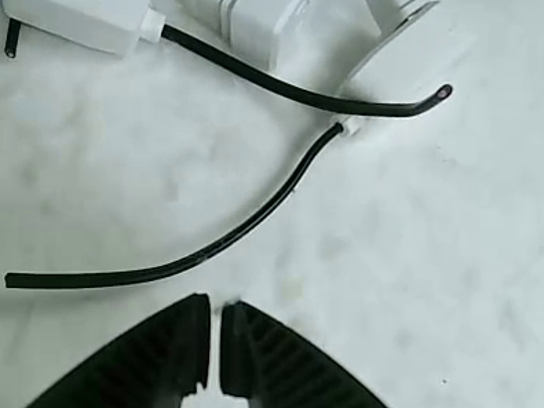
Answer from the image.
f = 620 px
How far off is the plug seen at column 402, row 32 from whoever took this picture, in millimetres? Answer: I'd estimate 230 millimetres.
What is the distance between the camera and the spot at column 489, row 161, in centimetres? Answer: Roughly 24.5 centimetres.
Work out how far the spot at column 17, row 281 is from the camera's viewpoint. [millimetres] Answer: About 198 millimetres.
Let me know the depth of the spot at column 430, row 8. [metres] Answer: Looks like 0.235 metres.
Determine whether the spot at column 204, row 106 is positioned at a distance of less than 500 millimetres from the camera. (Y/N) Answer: Y.
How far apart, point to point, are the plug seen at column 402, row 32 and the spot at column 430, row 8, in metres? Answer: Estimated: 0.015 metres.
